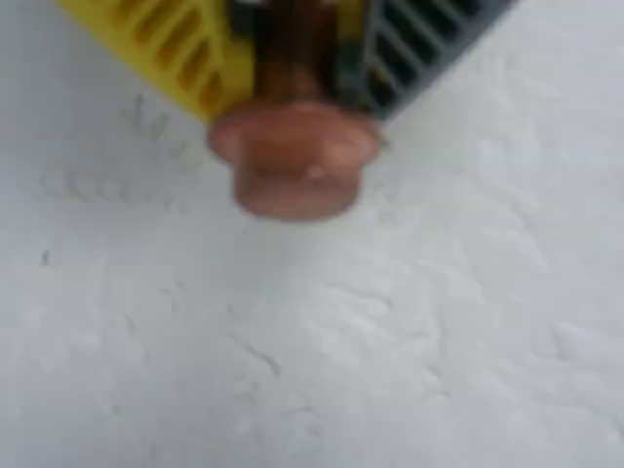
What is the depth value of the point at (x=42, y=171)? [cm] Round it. Around 15 centimeters.
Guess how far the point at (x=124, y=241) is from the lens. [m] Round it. Around 0.15 meters.
